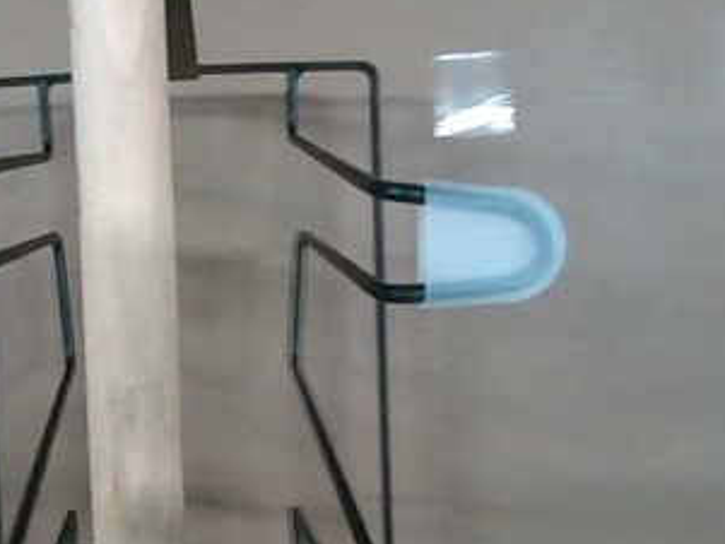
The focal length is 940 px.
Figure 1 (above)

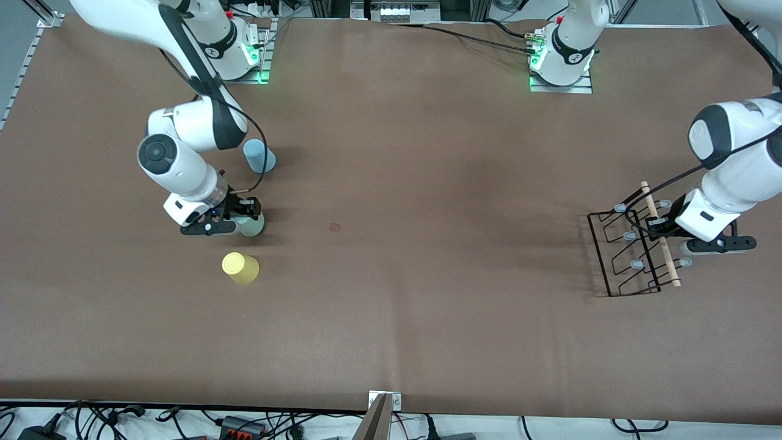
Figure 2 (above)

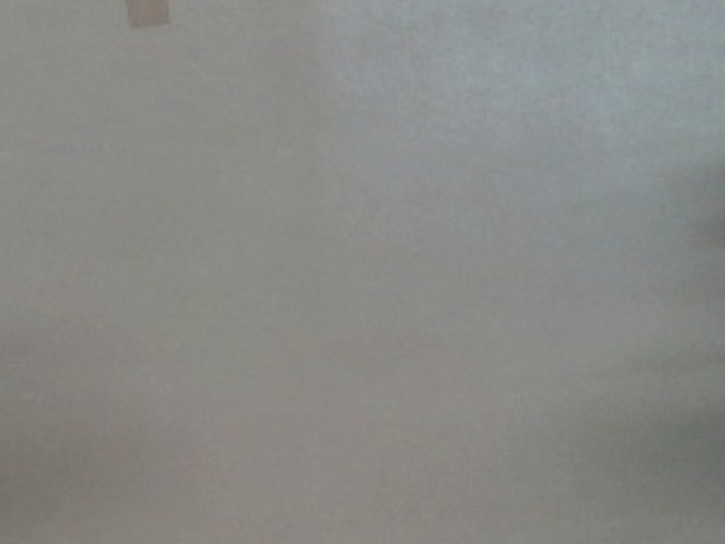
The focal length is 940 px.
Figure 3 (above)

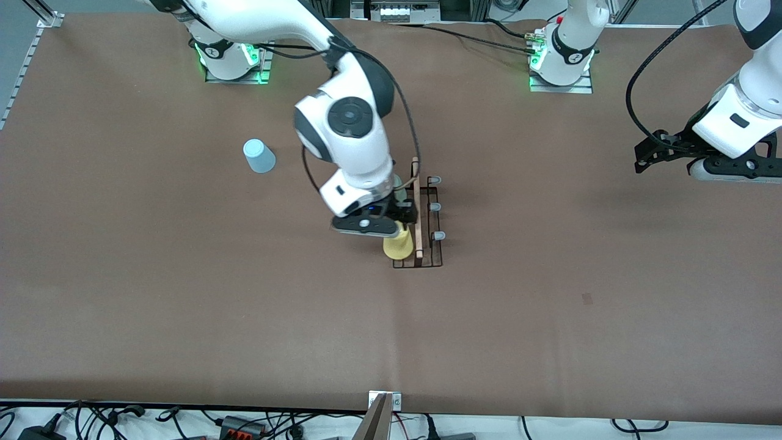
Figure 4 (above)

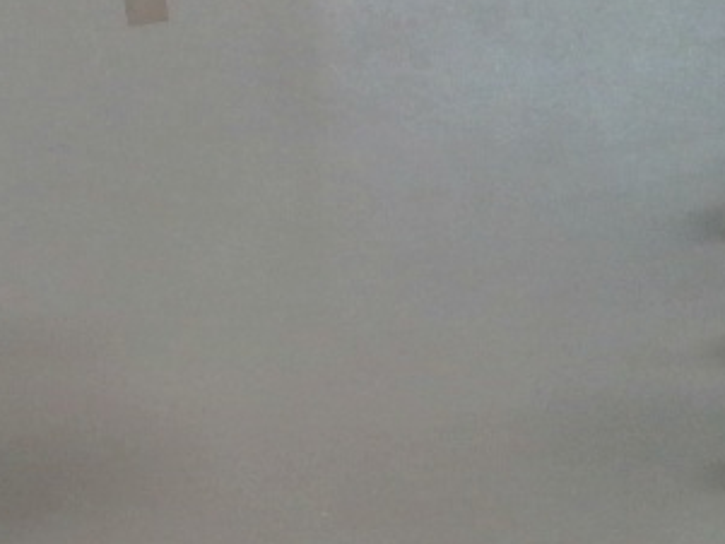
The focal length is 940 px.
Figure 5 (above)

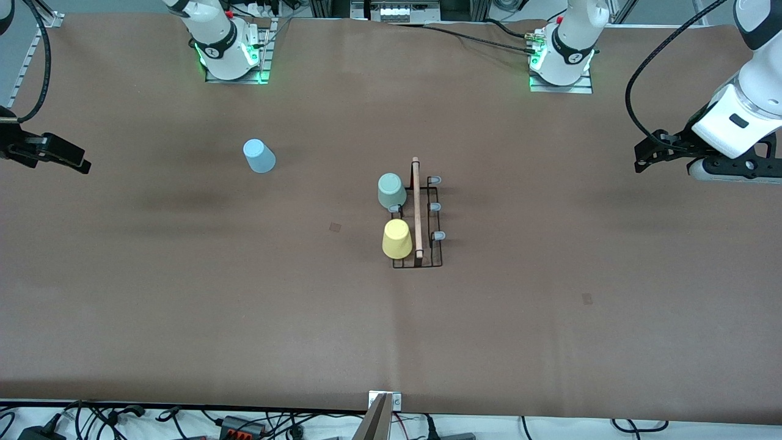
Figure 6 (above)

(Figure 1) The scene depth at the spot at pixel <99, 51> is 0.126 m.
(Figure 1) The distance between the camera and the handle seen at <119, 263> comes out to 0.127 m.
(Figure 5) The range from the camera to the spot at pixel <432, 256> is 0.561 m.
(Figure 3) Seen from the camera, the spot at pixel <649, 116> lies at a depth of 0.572 m.
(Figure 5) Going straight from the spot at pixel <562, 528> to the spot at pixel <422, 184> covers 0.225 m.
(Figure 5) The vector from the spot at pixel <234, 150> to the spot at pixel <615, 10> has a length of 0.233 m.
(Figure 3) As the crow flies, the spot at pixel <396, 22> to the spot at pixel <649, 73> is 0.150 m.
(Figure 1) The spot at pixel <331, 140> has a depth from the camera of 0.337 m.
